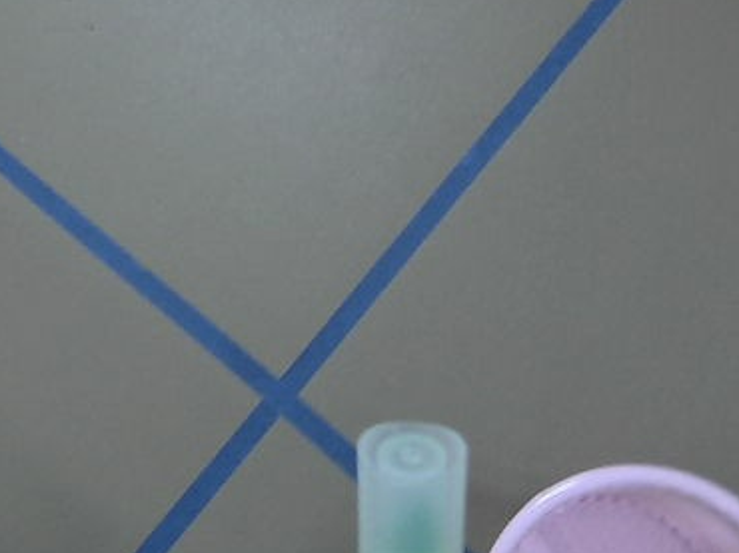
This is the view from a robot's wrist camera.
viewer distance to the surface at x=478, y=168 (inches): 16
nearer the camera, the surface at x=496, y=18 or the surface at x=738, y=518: surface at x=738, y=518
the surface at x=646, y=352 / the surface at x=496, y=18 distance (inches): 6
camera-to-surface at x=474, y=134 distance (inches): 16
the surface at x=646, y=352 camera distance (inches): 15
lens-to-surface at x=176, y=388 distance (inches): 15
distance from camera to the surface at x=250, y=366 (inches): 15
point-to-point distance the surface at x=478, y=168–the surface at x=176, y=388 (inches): 6
